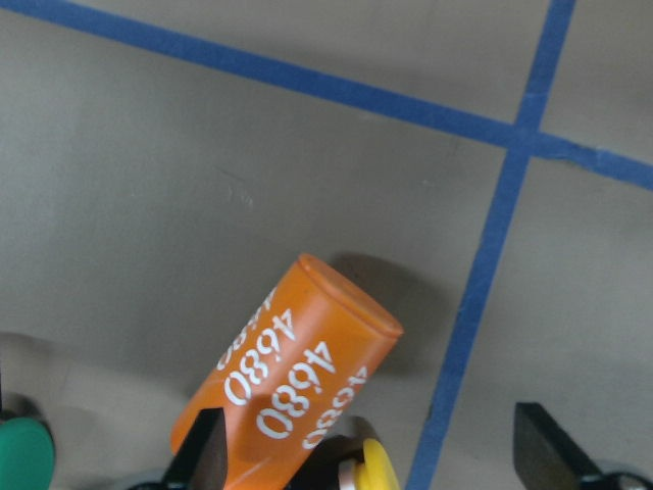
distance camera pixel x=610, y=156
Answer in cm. 18.8 centimetres
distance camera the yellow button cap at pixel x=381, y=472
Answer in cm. 17.7 centimetres
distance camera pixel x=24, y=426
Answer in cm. 18.9 centimetres
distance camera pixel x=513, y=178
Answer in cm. 18.9 centimetres
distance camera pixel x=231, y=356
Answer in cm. 16.7 centimetres
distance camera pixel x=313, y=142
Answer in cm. 19.2 centimetres
